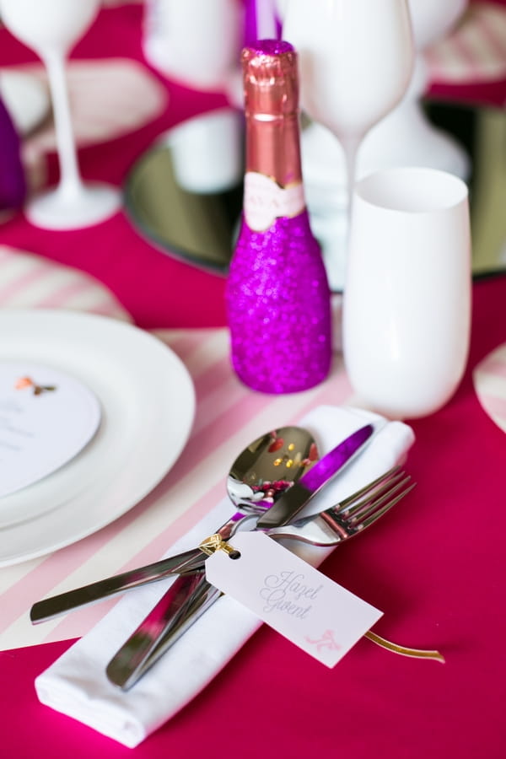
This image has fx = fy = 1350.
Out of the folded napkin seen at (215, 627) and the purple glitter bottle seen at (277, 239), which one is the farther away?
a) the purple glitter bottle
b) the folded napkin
a) the purple glitter bottle
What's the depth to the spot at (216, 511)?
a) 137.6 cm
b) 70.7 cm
b) 70.7 cm
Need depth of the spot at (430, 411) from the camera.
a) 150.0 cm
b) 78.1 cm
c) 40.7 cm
b) 78.1 cm
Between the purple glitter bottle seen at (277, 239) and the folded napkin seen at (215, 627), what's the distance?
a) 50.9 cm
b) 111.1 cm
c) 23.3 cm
c) 23.3 cm
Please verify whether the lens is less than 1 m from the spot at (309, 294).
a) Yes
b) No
a) Yes
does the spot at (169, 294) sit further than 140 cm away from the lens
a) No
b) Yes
a) No
